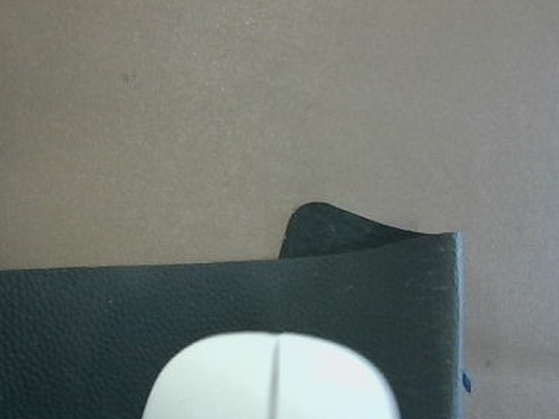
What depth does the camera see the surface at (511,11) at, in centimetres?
Close to 27.5 cm.
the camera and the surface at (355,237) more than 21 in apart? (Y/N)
N
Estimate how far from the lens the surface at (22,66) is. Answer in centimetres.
20.2 cm from the camera.
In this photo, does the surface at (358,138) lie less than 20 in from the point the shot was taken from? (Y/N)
Y
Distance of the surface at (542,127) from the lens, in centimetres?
The camera is 26.0 cm from the surface at (542,127).
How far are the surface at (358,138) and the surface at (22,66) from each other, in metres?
My estimate is 0.109 m.
